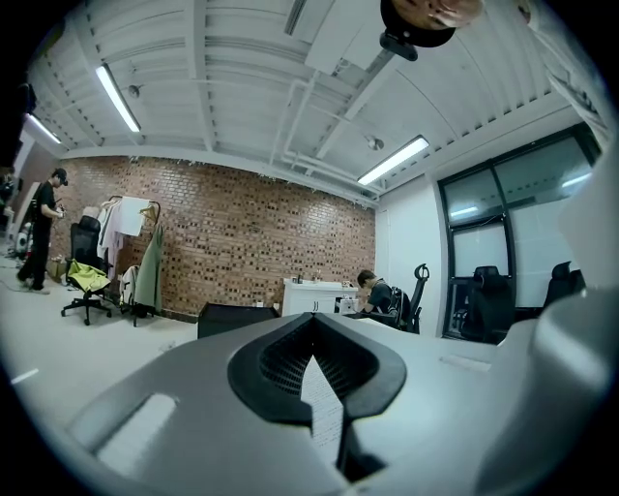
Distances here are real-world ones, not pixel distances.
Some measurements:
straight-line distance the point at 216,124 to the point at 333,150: 1.87 m
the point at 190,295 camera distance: 1.62 m
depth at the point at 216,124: 1.57 m
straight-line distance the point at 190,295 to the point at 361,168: 3.41 m
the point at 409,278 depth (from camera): 2.06 m
